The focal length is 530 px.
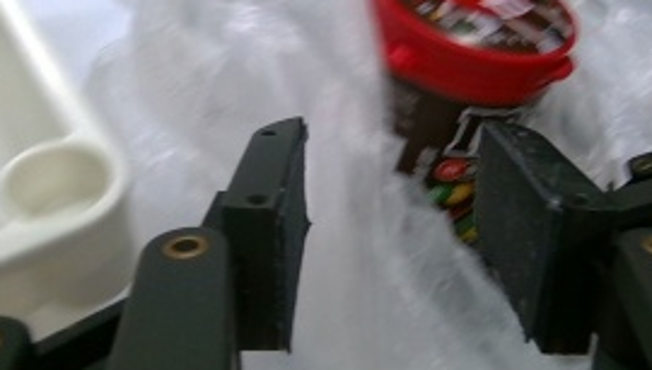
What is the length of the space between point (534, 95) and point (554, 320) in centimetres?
9.4

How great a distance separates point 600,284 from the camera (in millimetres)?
72

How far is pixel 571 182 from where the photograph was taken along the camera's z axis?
0.076m

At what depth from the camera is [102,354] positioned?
0.071m

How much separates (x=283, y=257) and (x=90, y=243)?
31 mm

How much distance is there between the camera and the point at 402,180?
0.176m

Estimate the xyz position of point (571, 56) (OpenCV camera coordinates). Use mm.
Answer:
(71, -37, 148)

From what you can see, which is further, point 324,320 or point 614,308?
point 324,320

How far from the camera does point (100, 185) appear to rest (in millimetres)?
85

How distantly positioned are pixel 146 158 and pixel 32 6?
0.383ft

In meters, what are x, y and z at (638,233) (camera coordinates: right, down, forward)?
(0.042, 0.006, 0.069)

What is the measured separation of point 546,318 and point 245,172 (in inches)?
1.96

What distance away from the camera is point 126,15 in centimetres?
24.0

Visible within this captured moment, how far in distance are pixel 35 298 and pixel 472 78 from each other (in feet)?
0.375

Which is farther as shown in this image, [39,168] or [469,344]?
[469,344]

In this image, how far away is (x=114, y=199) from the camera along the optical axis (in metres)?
0.083

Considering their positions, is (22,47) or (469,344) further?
(469,344)

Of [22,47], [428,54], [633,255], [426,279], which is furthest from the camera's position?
[426,279]

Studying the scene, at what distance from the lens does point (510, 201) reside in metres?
0.085

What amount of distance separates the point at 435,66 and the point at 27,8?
0.197 meters

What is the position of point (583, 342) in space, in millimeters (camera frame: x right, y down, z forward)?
(38, 23, 77)

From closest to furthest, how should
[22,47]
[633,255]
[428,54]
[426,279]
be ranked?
[633,255] → [22,47] → [428,54] → [426,279]

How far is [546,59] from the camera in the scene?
0.141 m
